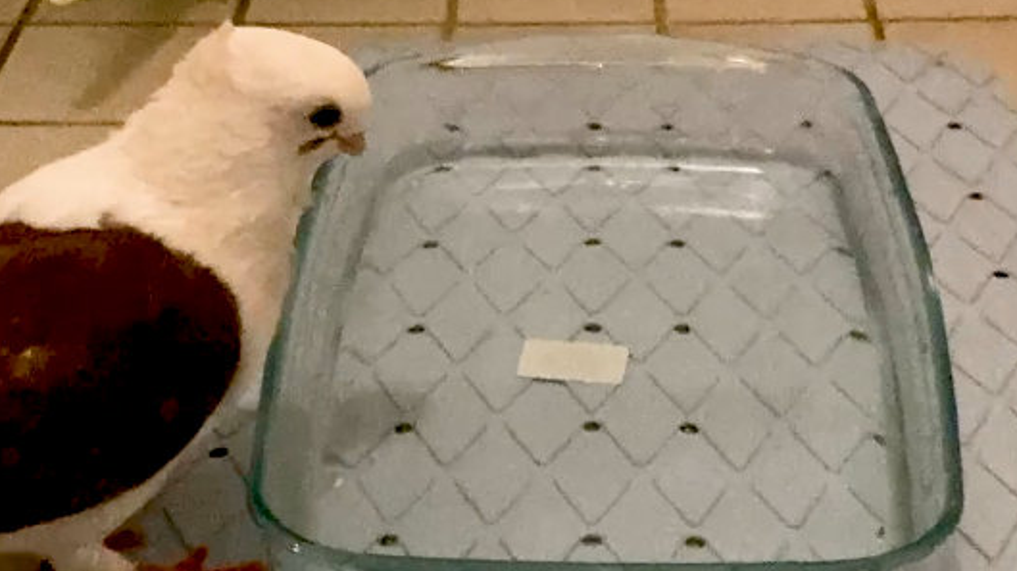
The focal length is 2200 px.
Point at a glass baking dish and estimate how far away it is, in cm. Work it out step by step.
Location: (702, 412)
Opposite edges: (258, 429), (939, 308)
Span in the image = sqrt((939 - 258)^2 + (429 - 308)^2) = 692 px
Physical span ≈ 24.4 cm
Depth = focal length * physical span / span in the image = 2200 * 24.4 / 692 = 77.6 cm
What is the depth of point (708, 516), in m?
0.74
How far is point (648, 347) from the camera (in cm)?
79.5
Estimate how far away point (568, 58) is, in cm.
88.0
